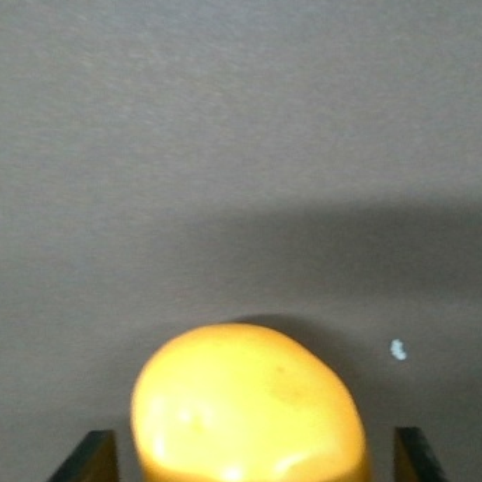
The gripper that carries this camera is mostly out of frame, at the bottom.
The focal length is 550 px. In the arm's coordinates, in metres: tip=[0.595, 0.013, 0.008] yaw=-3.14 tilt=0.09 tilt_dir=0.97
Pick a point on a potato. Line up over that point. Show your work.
Potato: pixel (252, 447)
Spot straight below the gripper: (257, 470)
Error right in the image ≈ 0.004 m
Error up in the image ≈ 0.028 m
Image right, in the arm's axes = (cos(yaw), sin(yaw)) = (cos(-3.14), sin(-3.14)) = (-1.000, -0.002)
Image up, in the arm's axes = (-sin(yaw), cos(yaw)) = (0.002, -1.000)
Move = error right * image right + error up * image up = 0.004 * (-1.000, -0.002) + 0.028 * (0.002, -1.000) = (-0.004, -0.028) m
Goal = tip + move = (0.595, 0.013) + (-0.004, -0.028) = (0.591, -0.015) m
Length of the move = sqrt((-0.004)^2 + (-0.028)^2) = 0.028 m
Lined up to begin with (within 0.02 m)? 0.028 >= 0.02, so no
